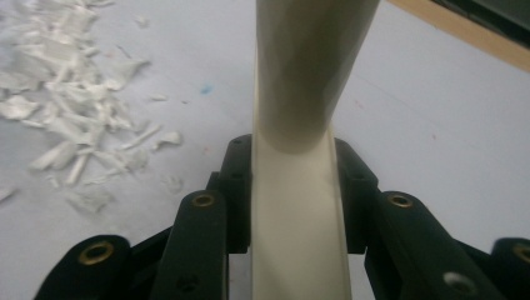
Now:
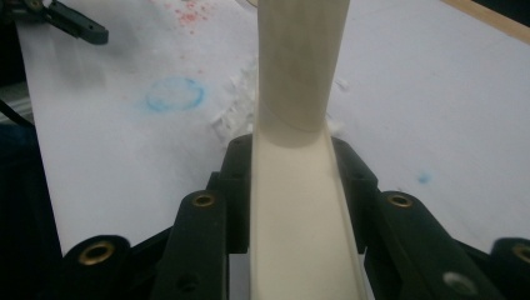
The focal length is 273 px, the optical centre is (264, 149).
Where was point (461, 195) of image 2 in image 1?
[233, 94]
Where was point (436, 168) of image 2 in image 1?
[215, 76]
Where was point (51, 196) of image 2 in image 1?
out of view
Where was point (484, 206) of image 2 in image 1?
[250, 99]
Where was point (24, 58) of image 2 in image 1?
out of view
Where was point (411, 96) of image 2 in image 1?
[203, 20]
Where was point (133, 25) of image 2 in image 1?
out of view
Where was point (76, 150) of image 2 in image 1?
out of view
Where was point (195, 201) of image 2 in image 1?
on the gripper
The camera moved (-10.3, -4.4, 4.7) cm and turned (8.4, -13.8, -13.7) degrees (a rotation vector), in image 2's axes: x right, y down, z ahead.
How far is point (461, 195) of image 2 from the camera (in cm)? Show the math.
Same point in image 1: (233, 94)
Lens distortion: small
Without the rotation = (233, 94) rotated by (-8.4, 13.8, 13.7) degrees = (308, 136)
Disparity in x = 308 - 461 = -153 px
Pixels from centre = 308 - 264 = 44 px
Depth = (focal length × move right - pixels from centre × move ahead) / disparity = (273 × (-10.3) - 44 × 4.7) / (-153) = (-2811.9 - 206.8) / (-153) = -3018.7 / (-153) = 19.7 cm
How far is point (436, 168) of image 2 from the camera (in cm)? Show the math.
Same point in image 1: (215, 76)
Lens distortion: small
Without the rotation = (215, 76) rotated by (-8.4, 13.8, 13.7) degrees = (295, 116)
Disparity in x = 295 - 436 = -141 px
Pixels from centre = 295 - 264 = 31 px
Depth = (focal length × move right - pixels from centre × move ahead) / disparity = (273 × (-10.3) - 31 × 4.7) / (-141) = (-2811.9 - 145.7) / (-141) = -2957.6 / (-141) = 21.0 cm
